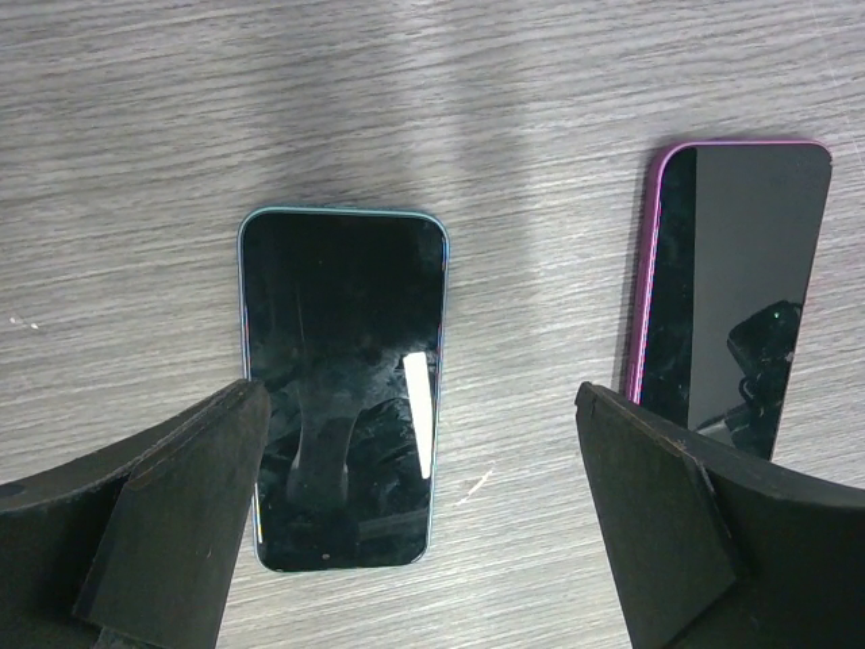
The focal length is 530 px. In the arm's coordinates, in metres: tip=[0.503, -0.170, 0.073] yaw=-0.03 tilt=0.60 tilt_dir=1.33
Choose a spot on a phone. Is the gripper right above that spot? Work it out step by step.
Phone: at (341, 284)
Where the gripper would land: (404, 339)
Error right in the image: about -0.022 m
Error up in the image: about 0.021 m
Image right, in the arm's axes = (cos(yaw), sin(yaw)) = (cos(-0.03), sin(-0.03)) = (1.000, -0.030)
Image up, in the arm's axes = (-sin(yaw), cos(yaw)) = (0.030, 1.000)
Move = error right * image right + error up * image up = -0.022 * (1.000, -0.030) + 0.021 * (0.030, 1.000) = (-0.021, 0.022) m
Goal = tip + move = (0.503, -0.170) + (-0.021, 0.022) = (0.482, -0.148) m
Distance to move = sqrt((-0.021)^2 + 0.022^2) = 0.030 m
Lined up (within 0.02 m)? 0.030 >= 0.02, so no
